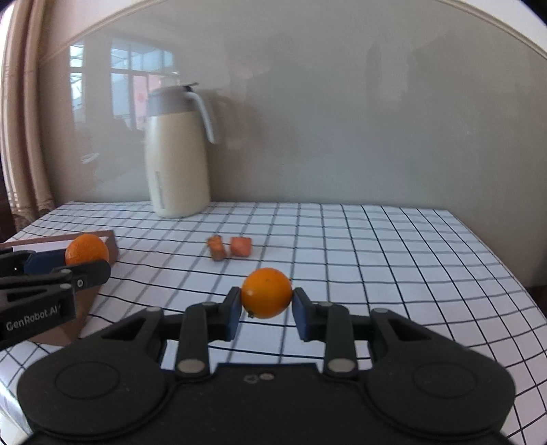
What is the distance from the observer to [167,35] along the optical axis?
1.455 ft

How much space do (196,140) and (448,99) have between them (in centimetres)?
57.7

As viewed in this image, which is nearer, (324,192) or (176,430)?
(176,430)

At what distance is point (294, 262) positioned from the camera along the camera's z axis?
0.370 metres

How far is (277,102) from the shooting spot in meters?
0.498

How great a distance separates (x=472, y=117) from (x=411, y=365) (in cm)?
66.8

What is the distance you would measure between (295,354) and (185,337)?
7.26 inches

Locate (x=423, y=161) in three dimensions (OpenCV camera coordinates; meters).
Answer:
(0.359, -0.169, 0.499)

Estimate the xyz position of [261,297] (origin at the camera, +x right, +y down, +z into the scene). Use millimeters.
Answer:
(-4, 34, 137)

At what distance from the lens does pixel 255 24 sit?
0.419 m

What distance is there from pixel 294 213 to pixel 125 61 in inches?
23.64

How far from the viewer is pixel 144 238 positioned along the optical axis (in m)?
0.443

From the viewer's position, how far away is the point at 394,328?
79mm

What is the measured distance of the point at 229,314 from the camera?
9.9 centimetres

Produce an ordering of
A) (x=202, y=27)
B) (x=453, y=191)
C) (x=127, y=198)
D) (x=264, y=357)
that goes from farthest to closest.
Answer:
(x=127, y=198), (x=453, y=191), (x=202, y=27), (x=264, y=357)

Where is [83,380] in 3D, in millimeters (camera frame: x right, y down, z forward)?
(-45, 35, 41)

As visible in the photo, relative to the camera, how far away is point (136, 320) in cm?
7.8

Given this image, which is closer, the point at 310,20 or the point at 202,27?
the point at 310,20

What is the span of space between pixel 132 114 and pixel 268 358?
2.120ft

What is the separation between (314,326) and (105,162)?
75.7cm

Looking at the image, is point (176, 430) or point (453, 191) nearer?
point (176, 430)

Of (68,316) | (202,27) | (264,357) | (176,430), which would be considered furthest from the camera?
(202,27)

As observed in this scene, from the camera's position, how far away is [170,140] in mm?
450
